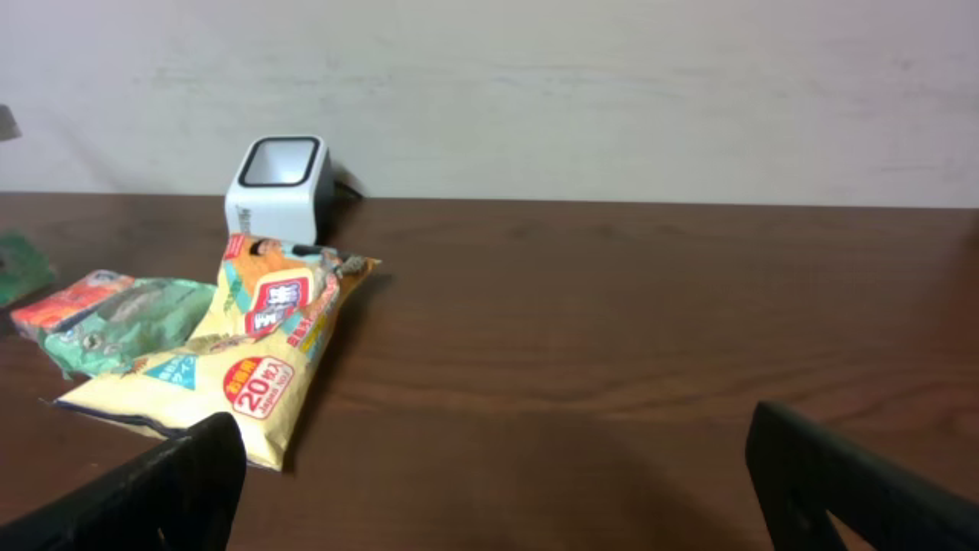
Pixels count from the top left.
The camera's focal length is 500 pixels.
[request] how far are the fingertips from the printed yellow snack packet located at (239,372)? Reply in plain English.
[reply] Straight-line range from the fingertips to the printed yellow snack packet located at (239,372): 9.5 in.
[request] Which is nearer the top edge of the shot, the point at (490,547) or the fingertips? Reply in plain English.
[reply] The fingertips are closer to the top edge than the point at (490,547).
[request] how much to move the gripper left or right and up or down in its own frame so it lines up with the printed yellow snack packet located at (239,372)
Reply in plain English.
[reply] To center the printed yellow snack packet located at (239,372) on the tool axis, the gripper moves 5.7 in to the left and 4.0 in down.
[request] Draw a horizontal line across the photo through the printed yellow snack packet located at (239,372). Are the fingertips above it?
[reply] No.
